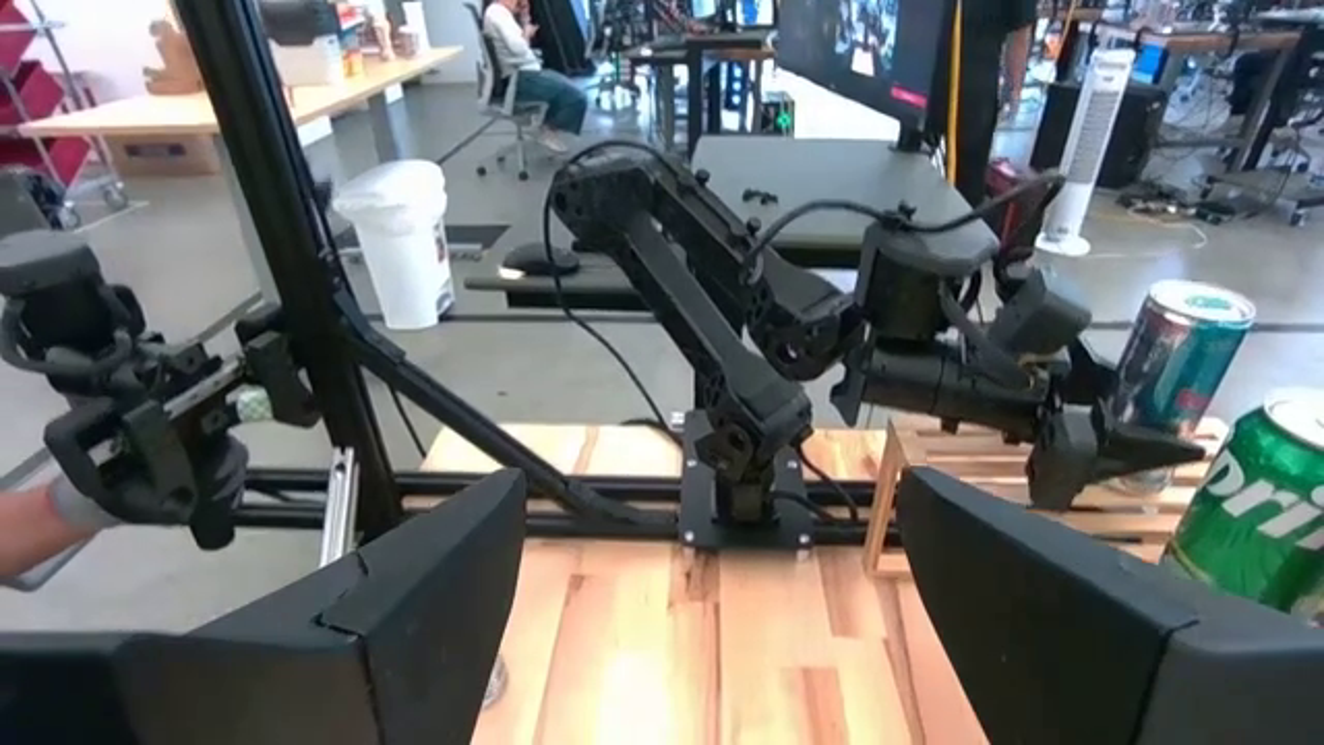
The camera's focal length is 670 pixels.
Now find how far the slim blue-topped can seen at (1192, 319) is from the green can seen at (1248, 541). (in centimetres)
roughly 13 cm
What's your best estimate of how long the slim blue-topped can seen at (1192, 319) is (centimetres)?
roughly 9 cm
